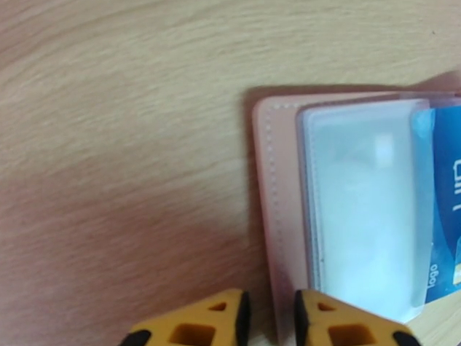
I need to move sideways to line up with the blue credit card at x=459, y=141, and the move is 0.073 m to the right.
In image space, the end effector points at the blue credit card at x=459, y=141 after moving up.
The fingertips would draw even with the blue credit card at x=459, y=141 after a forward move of 0.033 m.
